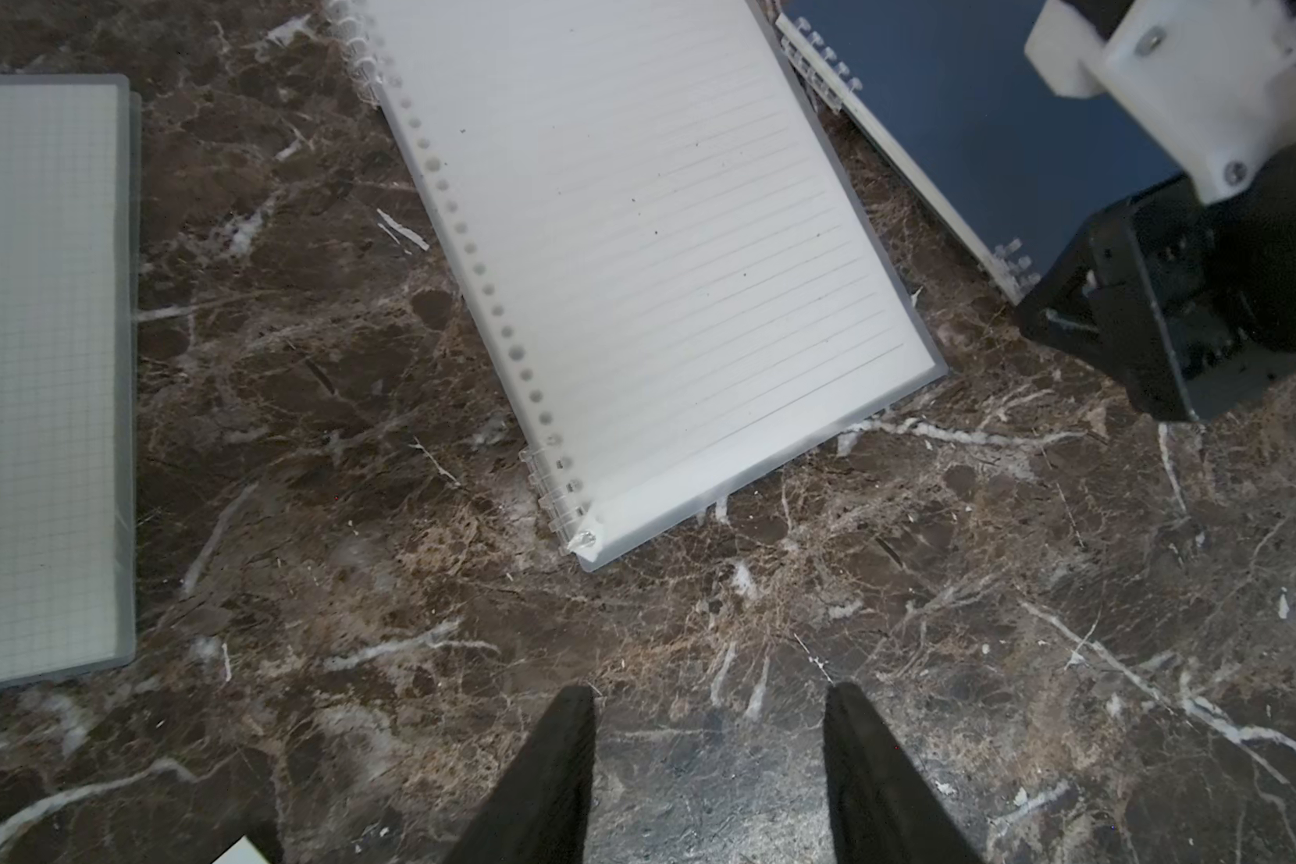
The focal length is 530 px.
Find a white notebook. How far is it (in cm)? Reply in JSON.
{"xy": [689, 303], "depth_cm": 24.0}
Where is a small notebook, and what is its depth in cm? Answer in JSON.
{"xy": [908, 30], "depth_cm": 27.6}
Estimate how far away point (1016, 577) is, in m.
0.244
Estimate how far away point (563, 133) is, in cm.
24.3
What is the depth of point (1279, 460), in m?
0.281
